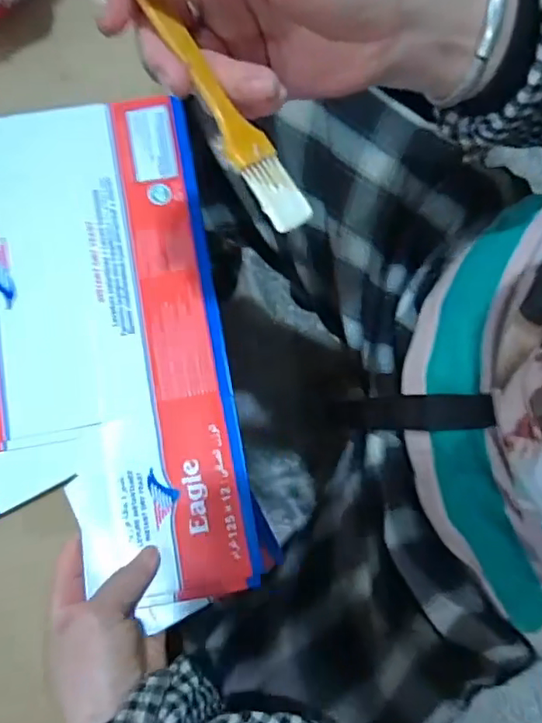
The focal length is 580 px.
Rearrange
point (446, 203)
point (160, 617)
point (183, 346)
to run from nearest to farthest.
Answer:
point (160, 617) < point (183, 346) < point (446, 203)

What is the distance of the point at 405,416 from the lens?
1.245 feet

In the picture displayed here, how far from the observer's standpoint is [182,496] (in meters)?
0.370

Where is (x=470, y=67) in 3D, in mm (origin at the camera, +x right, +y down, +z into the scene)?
(92, -136, 272)

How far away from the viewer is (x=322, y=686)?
0.374 m

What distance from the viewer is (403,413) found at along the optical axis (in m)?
0.381

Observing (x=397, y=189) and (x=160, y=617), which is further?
(x=397, y=189)

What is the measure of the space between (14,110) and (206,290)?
0.200 m

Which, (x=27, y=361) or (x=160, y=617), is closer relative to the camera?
(x=160, y=617)

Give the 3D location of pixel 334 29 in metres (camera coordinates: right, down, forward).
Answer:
(0.025, -0.132, 0.236)

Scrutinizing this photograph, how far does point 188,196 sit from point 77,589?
272 mm

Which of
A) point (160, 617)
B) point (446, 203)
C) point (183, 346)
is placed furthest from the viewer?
point (446, 203)

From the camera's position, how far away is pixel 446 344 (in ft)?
1.250

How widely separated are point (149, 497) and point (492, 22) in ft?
1.041

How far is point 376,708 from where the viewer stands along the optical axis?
0.377m

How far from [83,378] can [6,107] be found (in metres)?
0.213

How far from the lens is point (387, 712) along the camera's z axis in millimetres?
383

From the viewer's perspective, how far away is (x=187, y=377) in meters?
0.386

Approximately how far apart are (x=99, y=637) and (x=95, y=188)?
0.296 meters

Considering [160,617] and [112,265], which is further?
[112,265]

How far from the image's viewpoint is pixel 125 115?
16.81 inches

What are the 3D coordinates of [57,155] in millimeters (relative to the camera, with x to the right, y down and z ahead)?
(-156, -149, 423)

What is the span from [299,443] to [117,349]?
800 mm
